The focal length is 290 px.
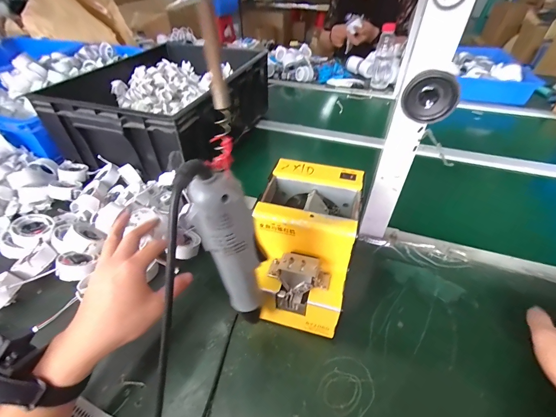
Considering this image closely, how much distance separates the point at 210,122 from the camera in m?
0.584

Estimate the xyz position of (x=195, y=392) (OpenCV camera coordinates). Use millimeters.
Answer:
(-94, 210, 325)

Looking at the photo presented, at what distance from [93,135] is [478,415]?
727 millimetres

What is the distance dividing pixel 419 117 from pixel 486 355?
300 mm

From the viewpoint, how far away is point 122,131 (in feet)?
1.746

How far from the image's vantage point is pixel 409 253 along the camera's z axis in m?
0.465

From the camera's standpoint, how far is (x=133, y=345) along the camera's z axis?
356 mm

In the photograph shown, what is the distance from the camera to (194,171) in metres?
0.176

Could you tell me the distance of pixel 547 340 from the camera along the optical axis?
29.7 cm

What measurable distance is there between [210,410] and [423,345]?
0.883ft

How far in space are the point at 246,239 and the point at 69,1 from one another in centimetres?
148.2

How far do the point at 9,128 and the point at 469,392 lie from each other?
912 millimetres

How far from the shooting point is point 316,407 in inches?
12.39

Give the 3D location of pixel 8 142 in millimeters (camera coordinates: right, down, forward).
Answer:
(-598, -146, 632)

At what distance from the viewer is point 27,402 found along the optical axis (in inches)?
9.64

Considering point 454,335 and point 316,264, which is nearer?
point 316,264

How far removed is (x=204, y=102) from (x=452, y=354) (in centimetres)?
55.8

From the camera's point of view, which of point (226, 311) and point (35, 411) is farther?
point (226, 311)

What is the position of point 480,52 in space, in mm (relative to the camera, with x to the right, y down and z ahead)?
(783, -604, 1100)

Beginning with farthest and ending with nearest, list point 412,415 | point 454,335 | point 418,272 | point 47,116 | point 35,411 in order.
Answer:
point 47,116, point 418,272, point 454,335, point 412,415, point 35,411

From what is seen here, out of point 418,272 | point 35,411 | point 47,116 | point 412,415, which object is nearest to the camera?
point 35,411

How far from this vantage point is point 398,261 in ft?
1.499

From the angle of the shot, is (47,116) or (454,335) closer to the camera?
(454,335)
